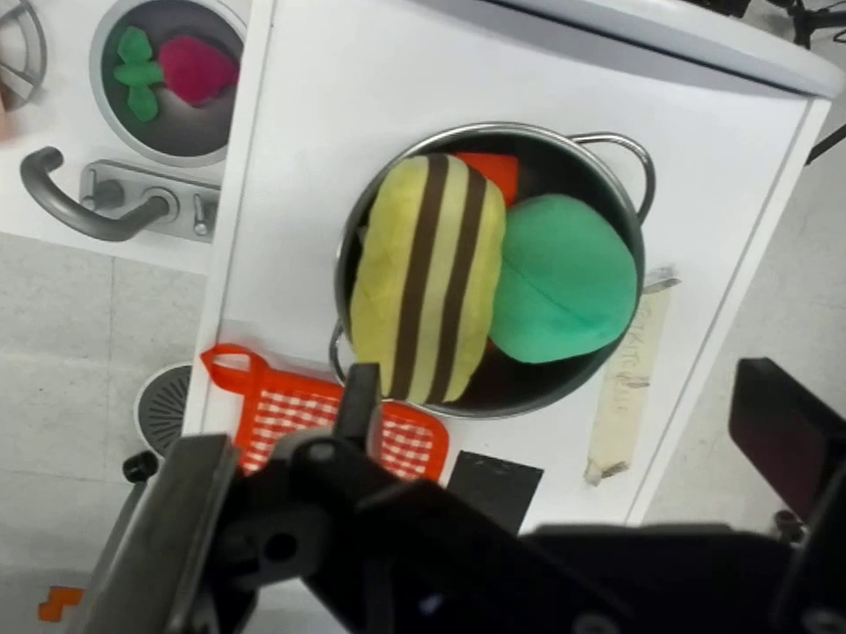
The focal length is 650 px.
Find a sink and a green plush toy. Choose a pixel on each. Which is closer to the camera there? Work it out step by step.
Sink: at (98, 89), depth ≈ 61.7 cm
Green plush toy: at (567, 277), depth ≈ 23.1 cm
Depths: 23.1 < 61.7
Answer: green plush toy
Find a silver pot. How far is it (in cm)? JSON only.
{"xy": [515, 384], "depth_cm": 27.5}
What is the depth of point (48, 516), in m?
1.310
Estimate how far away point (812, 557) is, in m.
0.079
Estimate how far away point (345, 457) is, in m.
0.113
